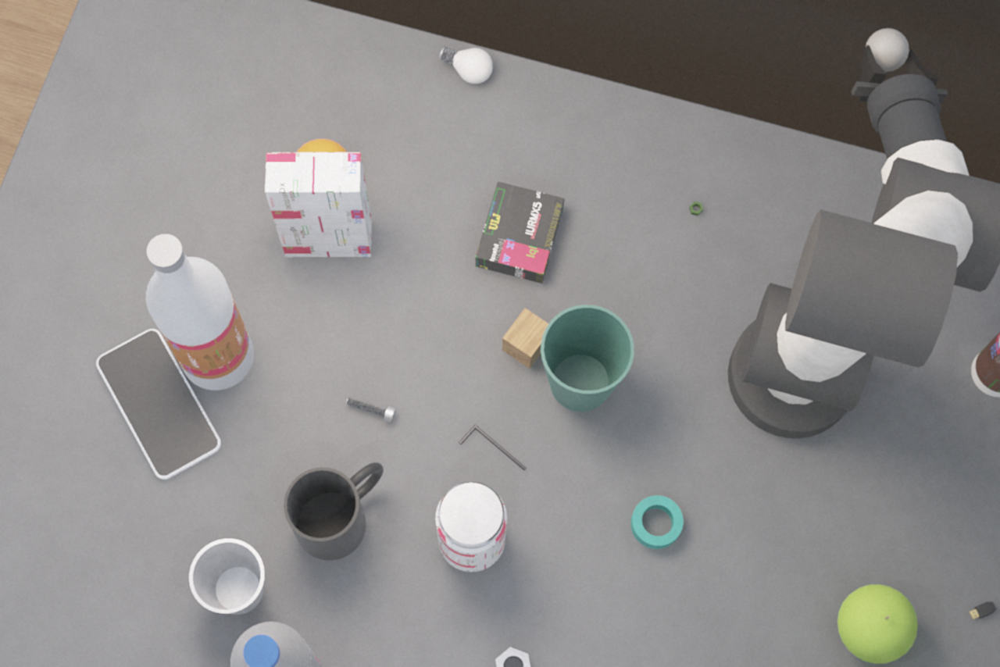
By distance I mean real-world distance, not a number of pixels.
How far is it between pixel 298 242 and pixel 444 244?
0.517 ft

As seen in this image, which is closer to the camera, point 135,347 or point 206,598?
point 206,598

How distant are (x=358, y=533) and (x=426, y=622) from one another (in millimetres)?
113

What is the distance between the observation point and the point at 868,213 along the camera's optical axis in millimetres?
1757

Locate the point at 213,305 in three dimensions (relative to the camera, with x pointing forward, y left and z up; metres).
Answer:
(1.504, 0.263, 0.025)

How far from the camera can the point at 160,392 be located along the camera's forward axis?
1.677m

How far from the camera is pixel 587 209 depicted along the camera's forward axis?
1.755 m

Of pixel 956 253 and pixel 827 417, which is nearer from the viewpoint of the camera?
pixel 956 253

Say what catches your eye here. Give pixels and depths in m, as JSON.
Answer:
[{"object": "bottle", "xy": [197, 316], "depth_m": 1.497}, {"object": "box", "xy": [319, 204], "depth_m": 1.597}]

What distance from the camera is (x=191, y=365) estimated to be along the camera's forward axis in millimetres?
1608

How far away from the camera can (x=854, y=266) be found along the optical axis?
1.251 m

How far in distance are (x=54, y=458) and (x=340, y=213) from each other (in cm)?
38.6

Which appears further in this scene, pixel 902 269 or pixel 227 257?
pixel 227 257

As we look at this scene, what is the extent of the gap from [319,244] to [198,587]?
0.376 m

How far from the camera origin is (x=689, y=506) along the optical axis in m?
1.655

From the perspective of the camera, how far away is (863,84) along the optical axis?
1.601 meters

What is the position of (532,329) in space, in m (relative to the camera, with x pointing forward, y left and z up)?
(1.668, -0.033, 0.004)

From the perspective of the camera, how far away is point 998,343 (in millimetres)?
1613
